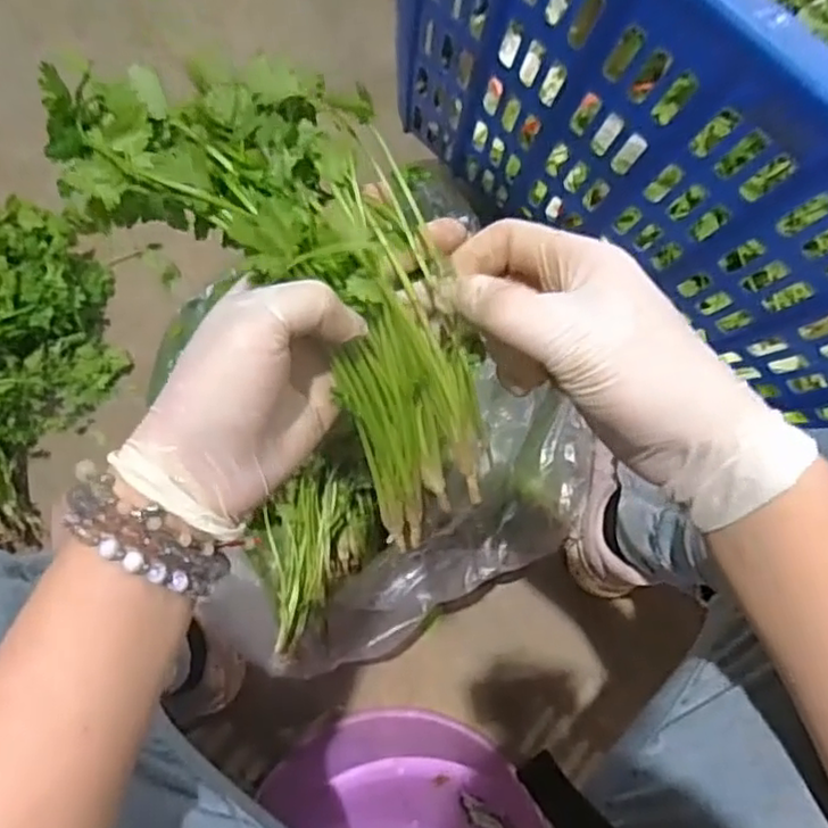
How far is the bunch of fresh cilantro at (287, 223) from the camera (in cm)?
33.5
